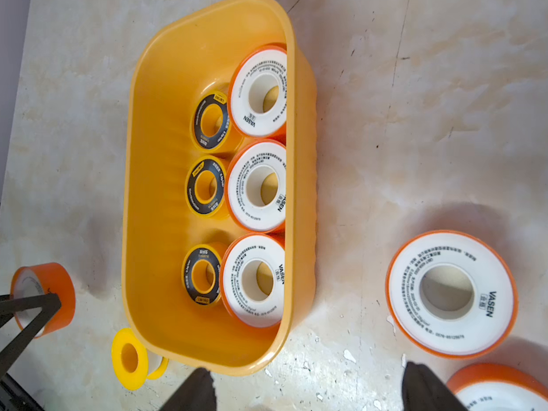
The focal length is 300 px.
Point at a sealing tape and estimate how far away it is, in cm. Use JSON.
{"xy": [450, 281], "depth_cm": 20.2}
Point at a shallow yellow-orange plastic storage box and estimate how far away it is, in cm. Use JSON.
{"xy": [191, 58], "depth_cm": 27.2}
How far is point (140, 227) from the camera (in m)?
0.26
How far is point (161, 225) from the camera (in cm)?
28.2
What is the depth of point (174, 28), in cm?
24.2
